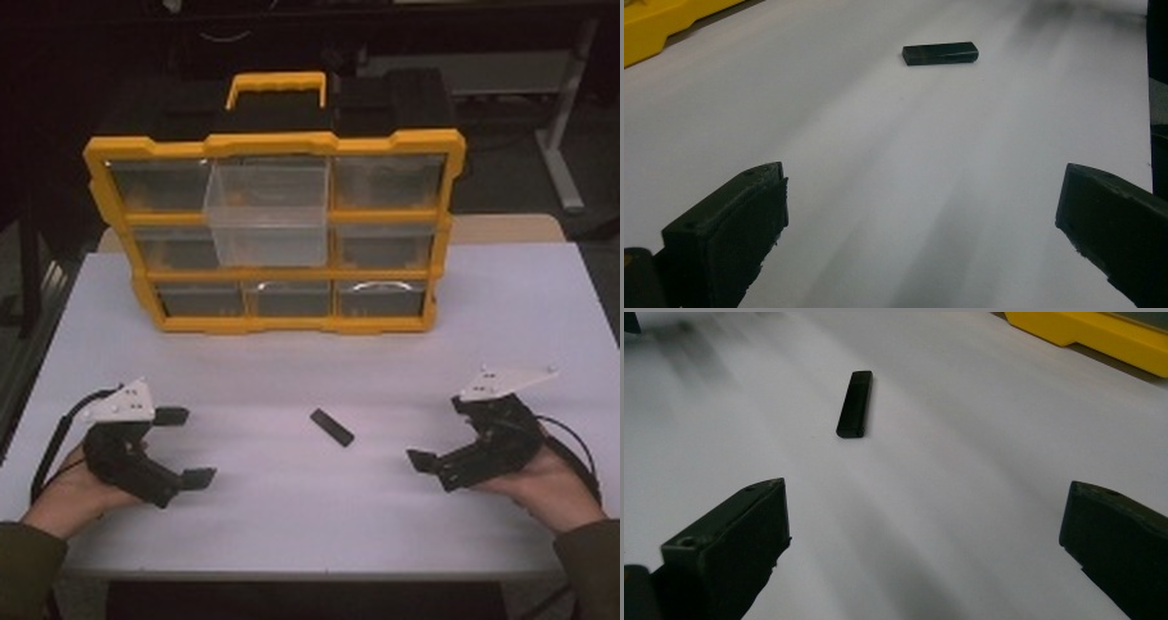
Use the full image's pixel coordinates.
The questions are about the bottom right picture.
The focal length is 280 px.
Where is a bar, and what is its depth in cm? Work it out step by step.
Position in the image: (854, 403)
Opposite edges: (844, 402), (868, 406)
Size in pixels = √((868 − 844)² + (406 − 402)²) = 24 px
Actual size ≈ 1.8 cm
Distance = focal length × actual size / size in pixels = 280 × 1.8 / 24 = 21.0 cm
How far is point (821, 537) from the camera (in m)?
0.154
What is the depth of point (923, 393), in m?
0.204
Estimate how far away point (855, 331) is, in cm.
26.2
